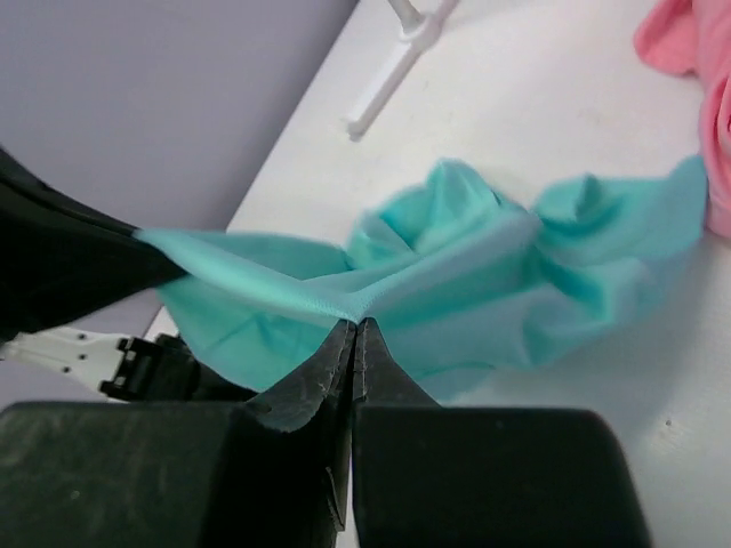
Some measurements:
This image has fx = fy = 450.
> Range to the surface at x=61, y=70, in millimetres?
I'd say 623 millimetres.
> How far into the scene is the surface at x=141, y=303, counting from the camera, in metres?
About 0.779 metres from the camera.
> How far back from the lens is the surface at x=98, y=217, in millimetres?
Around 240 millimetres.
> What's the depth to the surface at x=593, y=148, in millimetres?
It's 422 millimetres away.
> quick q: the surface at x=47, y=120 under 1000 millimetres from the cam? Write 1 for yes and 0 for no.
1
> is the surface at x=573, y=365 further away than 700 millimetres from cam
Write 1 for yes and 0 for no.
0
